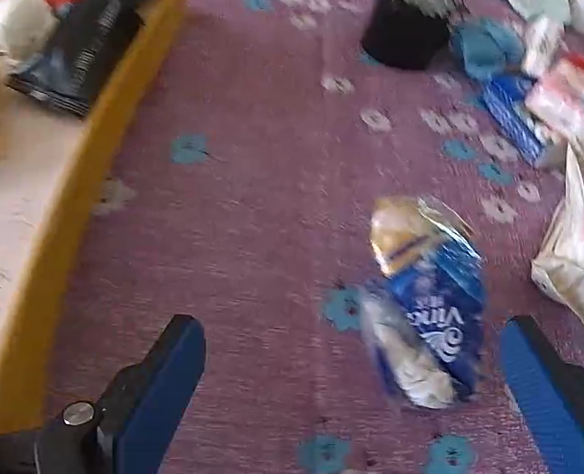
When you look at this picture and think about how far things are from the camera, which would you say is nearer, point <223, 351> or point <223, 243>?
Point <223, 351> is nearer the lens.
How far does the camera sit from point <405, 55>, in centimetres?
29.0cm from the camera.
From this vantage point, how far off is the purple cloth seen at <238, 219>, in centimetres?
Approximately 20.8cm.
Could you estimate how far point <249, 390> is from the camera, in centimetres?
Close to 16.5cm.
